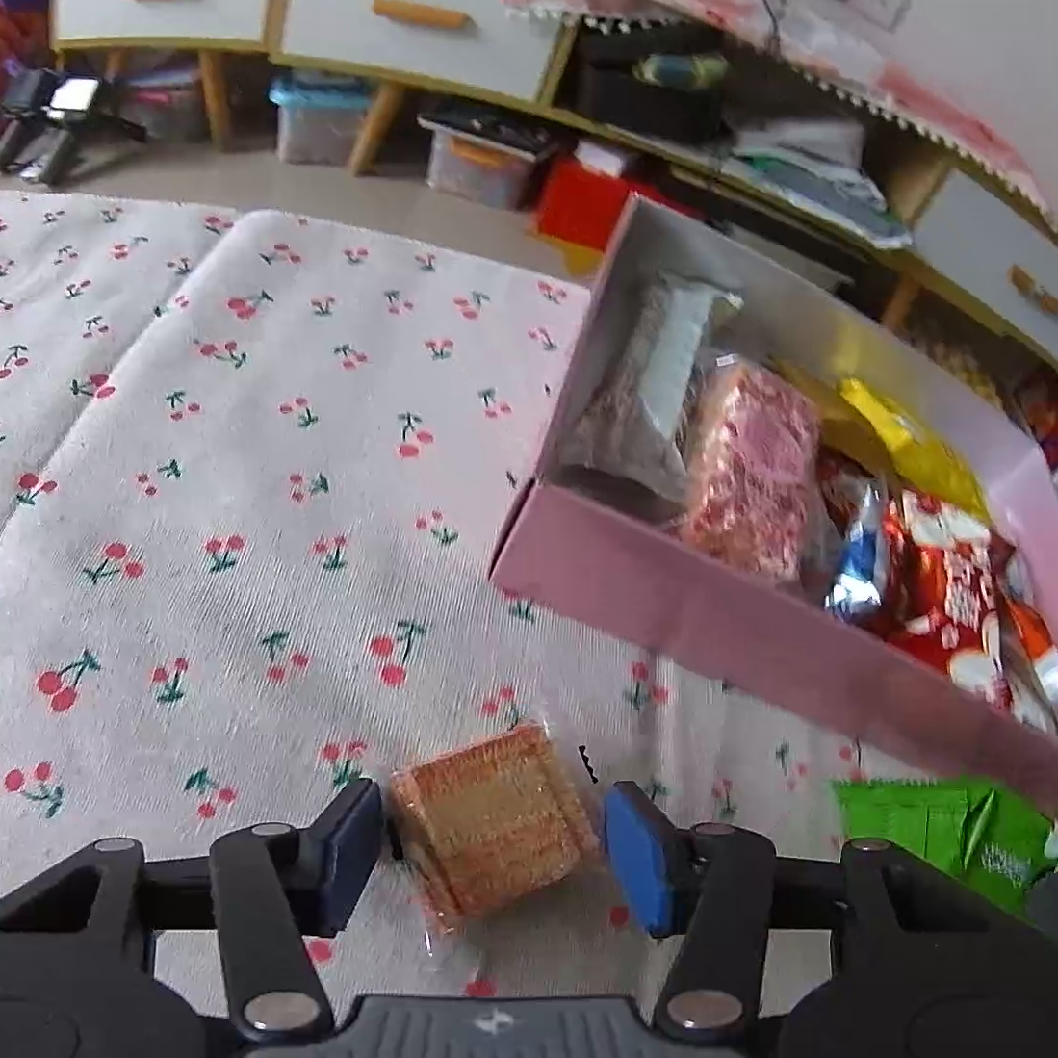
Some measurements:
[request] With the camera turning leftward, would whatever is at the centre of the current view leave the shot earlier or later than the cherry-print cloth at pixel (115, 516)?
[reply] Earlier.
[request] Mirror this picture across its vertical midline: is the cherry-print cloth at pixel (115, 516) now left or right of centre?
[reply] Right.
